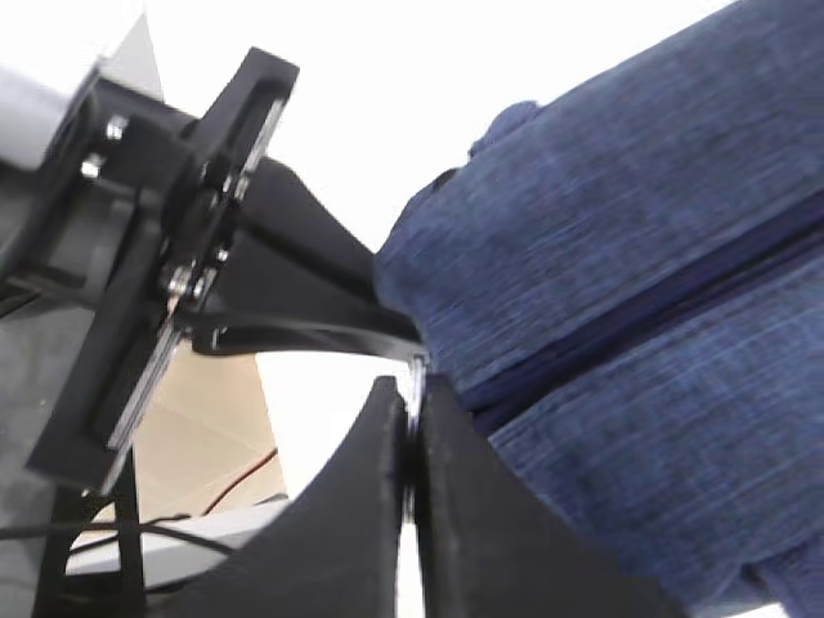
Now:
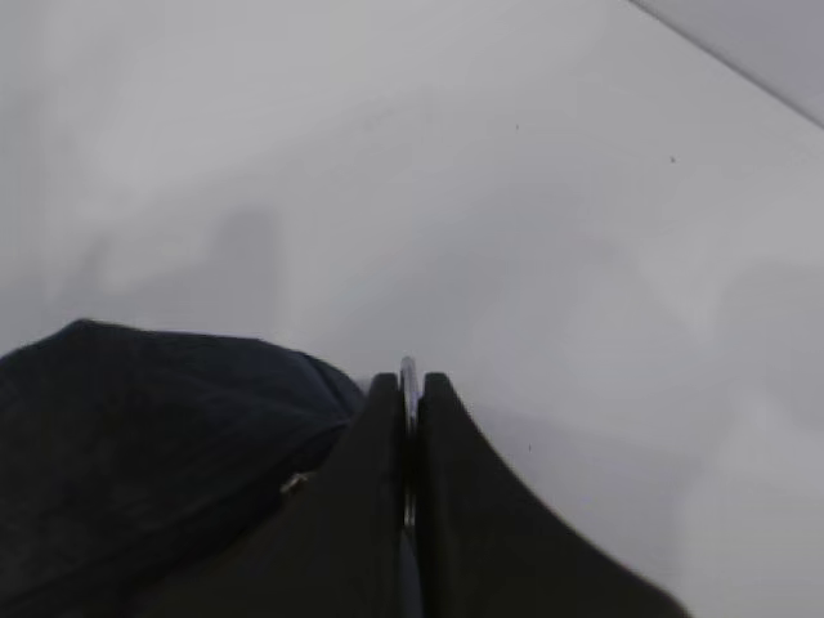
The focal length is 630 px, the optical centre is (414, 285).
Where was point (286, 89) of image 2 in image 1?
out of view
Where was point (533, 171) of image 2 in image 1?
out of view
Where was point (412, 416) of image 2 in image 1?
on the gripper
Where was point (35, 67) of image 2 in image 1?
out of view
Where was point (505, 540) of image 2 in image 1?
on the gripper
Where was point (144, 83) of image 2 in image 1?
out of view
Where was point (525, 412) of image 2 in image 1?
out of view
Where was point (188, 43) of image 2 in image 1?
out of view
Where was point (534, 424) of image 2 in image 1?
out of view
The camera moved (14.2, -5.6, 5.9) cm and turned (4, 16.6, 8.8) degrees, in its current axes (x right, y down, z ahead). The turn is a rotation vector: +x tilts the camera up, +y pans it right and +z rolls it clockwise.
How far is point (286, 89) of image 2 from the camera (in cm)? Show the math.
In image 1: out of view, so can't triangulate
Depth by eye ≈ 36.3 cm
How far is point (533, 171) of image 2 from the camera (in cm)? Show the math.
In image 1: out of view, so can't triangulate
Depth by eye ≈ 30.7 cm
